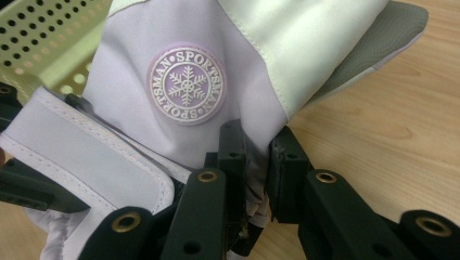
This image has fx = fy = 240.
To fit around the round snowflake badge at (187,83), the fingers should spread 28 millimetres.
